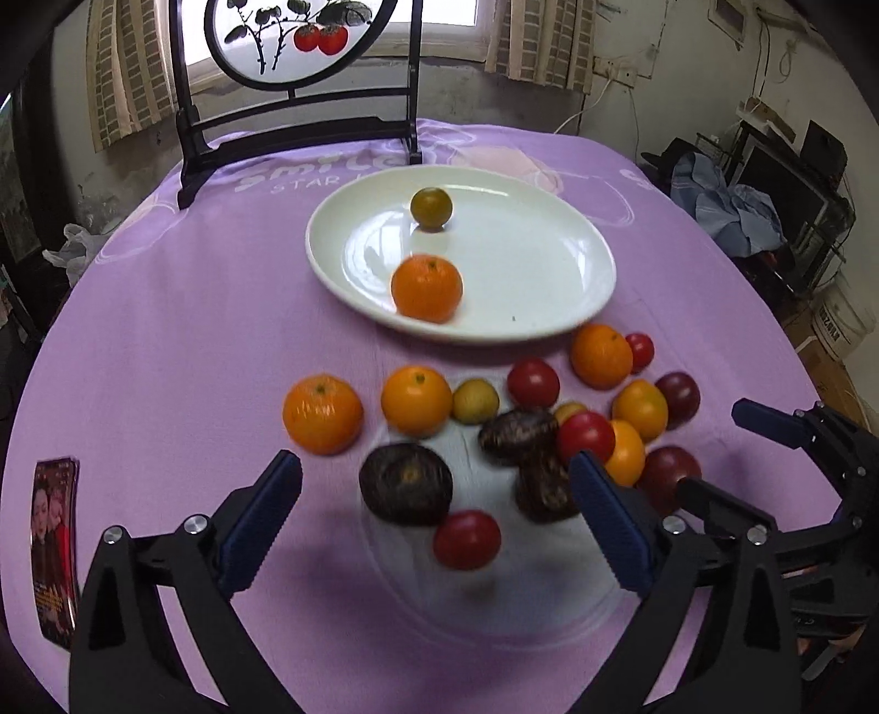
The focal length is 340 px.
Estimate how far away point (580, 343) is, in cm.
20.3
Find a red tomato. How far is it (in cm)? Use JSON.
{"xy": [467, 539], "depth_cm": 13.0}
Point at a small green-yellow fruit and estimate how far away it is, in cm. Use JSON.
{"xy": [432, 207], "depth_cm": 27.6}
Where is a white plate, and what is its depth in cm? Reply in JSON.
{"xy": [549, 307], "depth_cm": 24.2}
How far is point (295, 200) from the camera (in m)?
0.326
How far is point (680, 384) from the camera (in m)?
0.177
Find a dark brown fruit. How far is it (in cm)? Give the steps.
Location: (405, 484)
Edge pixels: (359, 481), (453, 487)
Span in pixels = √((453 − 359)² + (487 − 481)²) = 94 px
True span ≈ 4.4 cm
Depth = focal length × true span / span in pixels = 340 × 4.4 / 94 = 15.9 cm
